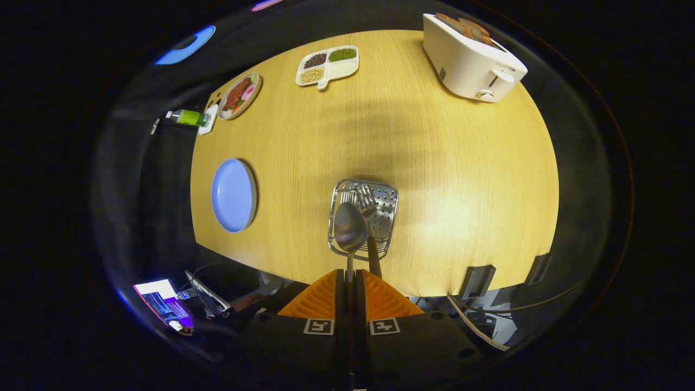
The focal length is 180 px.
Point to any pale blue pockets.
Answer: I don't see the pale blue pockets anywhere in the frame.
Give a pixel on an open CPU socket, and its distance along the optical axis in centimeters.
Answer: This photo doesn't show any open CPU socket.
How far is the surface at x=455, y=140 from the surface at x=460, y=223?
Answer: Roughly 15.0 centimeters.
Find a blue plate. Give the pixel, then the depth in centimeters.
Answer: x=233, y=194, 40.6 centimeters
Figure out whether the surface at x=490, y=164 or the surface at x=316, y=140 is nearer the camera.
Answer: The surface at x=490, y=164.
